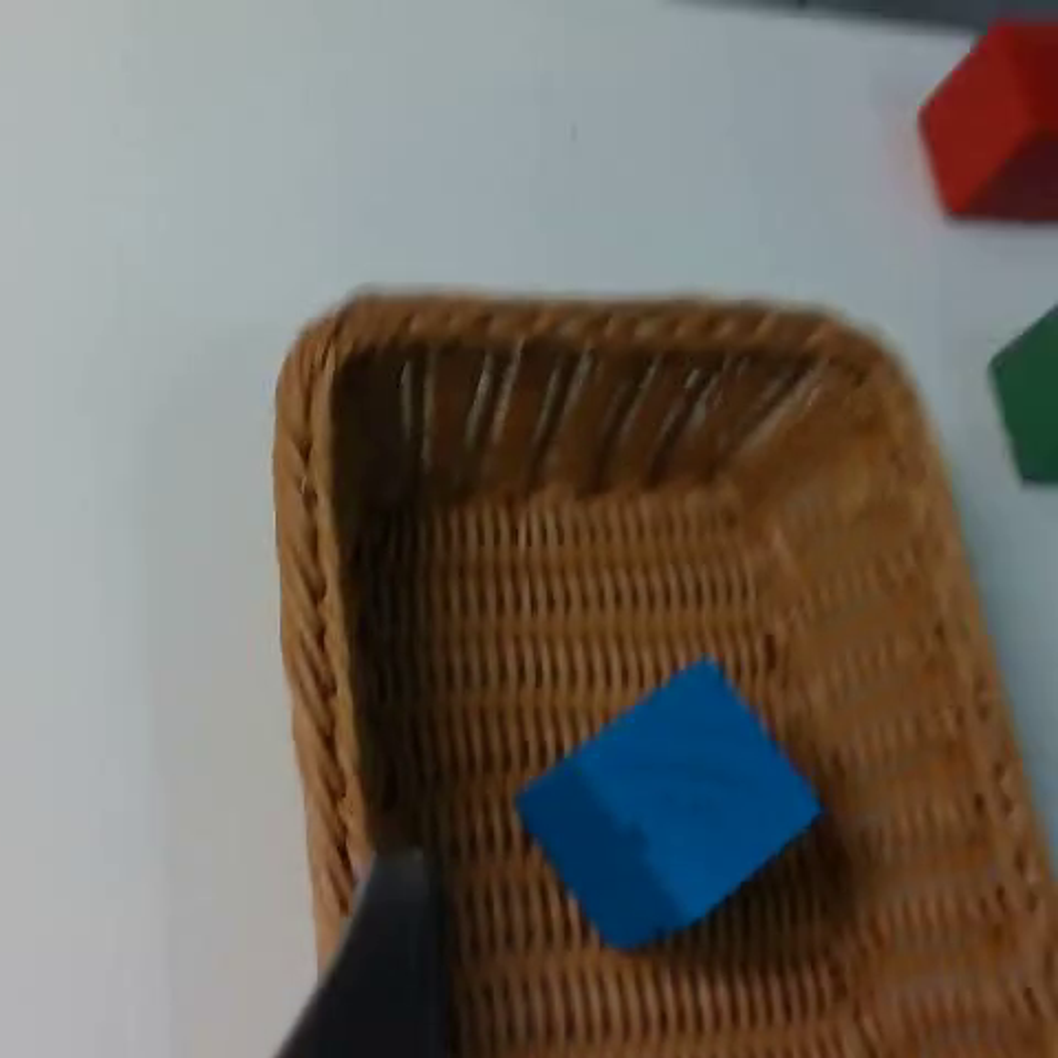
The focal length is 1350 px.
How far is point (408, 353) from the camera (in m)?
0.380
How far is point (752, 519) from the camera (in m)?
0.446
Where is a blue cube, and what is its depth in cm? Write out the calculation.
Pixel: (664, 799)
Edges: (565, 887), (768, 735)
Apparent size = √((768 - 565)² + (887 - 735)²) = 254 px
Actual size ≈ 7.1 cm
Depth = focal length × actual size / apparent size = 1350 × 7.1 / 254 = 37.7 cm
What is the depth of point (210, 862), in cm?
37.8
